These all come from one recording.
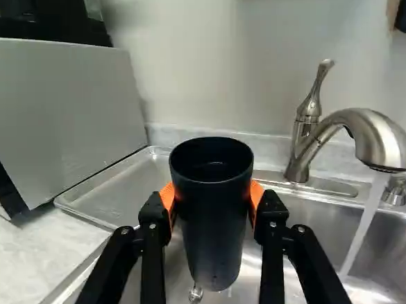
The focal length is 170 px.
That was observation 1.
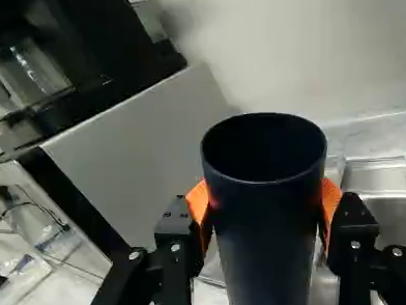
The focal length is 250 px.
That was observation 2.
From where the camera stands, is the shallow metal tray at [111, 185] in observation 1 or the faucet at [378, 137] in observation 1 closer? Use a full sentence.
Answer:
From the camera's viewpoint, the closer of the shallow metal tray at [111, 185] in observation 1 and the faucet at [378, 137] in observation 1 is the faucet.
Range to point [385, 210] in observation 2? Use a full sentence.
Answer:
Seen from the camera, point [385, 210] in observation 2 lies at a depth of 0.388m.
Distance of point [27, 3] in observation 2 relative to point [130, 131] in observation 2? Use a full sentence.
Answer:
As the crow flies, point [130, 131] in observation 2 to point [27, 3] in observation 2 is 0.249m.
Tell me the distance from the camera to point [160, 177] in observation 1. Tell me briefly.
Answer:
The depth of point [160, 177] in observation 1 is 0.472m.
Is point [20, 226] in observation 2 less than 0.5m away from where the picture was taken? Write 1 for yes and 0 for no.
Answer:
0
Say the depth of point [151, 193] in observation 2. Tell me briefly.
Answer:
Point [151, 193] in observation 2 is at a depth of 0.440m.
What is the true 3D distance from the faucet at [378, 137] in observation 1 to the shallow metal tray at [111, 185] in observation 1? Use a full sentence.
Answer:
As the crow flies, the faucet at [378, 137] in observation 1 to the shallow metal tray at [111, 185] in observation 1 is 0.531m.
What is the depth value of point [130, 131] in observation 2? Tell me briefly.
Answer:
Point [130, 131] in observation 2 appears at a camera distance of 0.423m.
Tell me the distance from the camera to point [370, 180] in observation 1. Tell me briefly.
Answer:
Point [370, 180] in observation 1 sits 0.394m from the camera.
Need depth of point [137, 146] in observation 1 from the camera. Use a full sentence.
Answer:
Along the camera's viewing axis, point [137, 146] in observation 1 is 0.562m out.
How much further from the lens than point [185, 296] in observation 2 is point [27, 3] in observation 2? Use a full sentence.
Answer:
The depth gap between point [185, 296] in observation 2 and the farther point [27, 3] in observation 2 is 0.325m.
